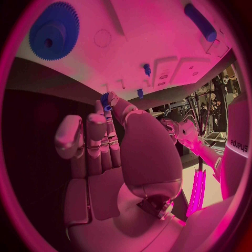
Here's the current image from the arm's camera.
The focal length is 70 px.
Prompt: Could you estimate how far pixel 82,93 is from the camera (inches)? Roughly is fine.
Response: ~7 in.

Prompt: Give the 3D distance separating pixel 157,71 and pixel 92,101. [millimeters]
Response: ~231 mm.

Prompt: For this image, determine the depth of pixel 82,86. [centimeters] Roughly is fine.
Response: ~15 cm.

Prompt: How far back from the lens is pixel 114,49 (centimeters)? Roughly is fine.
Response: ~8 cm.

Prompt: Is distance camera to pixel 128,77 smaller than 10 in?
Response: Yes.

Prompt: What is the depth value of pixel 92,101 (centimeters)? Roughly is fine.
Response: ~25 cm.

